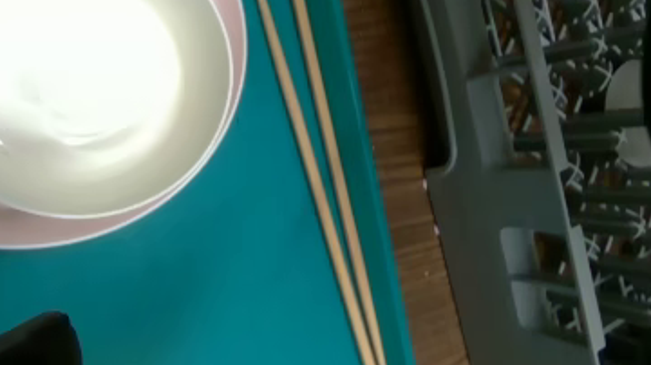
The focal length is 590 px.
### how far sideways is the white bowl at column 66, row 69 from the tool tip
I need it in cm. Reply in plain English.
Around 13.3 cm left.

### Left or right: where is the dish rack at column 521, row 188 relative to the jaws? Reply in plain English.
Right, no doubt.

### Forward distance along the gripper's axis, fingertips to the white bowl at column 66, row 69 in cm? Reply in plain English.
18.1 cm ahead.

### In which lateral direction, left or right, does the teal tray at column 199, row 300 sit relative to the gripper? Reply in plain English.
I'd say left.

